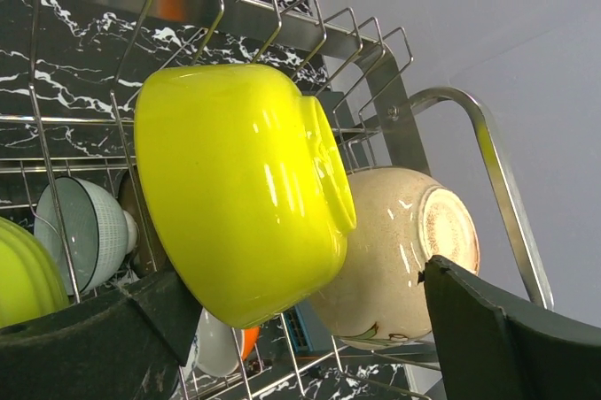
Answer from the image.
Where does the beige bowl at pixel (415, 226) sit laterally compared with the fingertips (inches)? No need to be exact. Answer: 2 in right.
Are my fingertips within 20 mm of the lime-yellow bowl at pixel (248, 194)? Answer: No.
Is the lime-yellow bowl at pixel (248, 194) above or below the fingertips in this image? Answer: Above.
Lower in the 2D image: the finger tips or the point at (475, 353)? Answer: The point at (475, 353).
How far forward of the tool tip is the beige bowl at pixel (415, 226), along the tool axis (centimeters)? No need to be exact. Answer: Roughly 4 cm.
